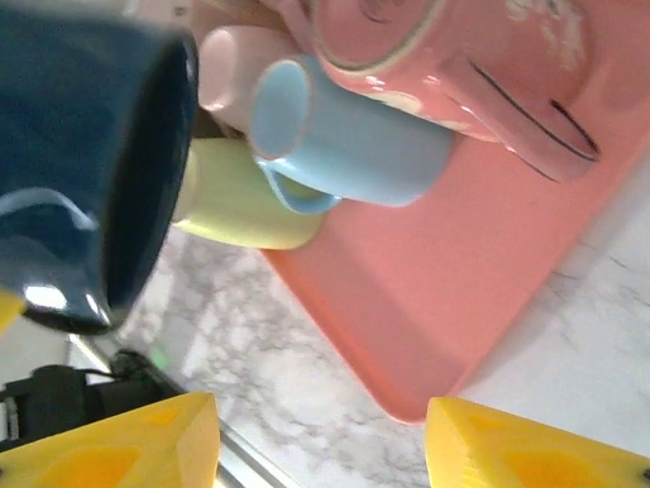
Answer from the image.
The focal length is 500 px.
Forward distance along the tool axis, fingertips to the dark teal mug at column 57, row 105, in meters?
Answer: 0.040 meters
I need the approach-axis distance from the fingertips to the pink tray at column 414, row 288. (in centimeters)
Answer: 20.3 centimeters
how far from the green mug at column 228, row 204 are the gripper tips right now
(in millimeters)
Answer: 251 millimeters
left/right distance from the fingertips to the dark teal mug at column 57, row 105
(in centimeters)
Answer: left by 5.9 centimeters
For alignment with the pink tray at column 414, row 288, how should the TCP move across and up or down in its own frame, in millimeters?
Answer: right by 57 millimeters, then down by 96 millimeters
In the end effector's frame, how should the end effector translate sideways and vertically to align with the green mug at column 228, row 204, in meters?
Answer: left by 0.064 meters, then down by 0.053 meters
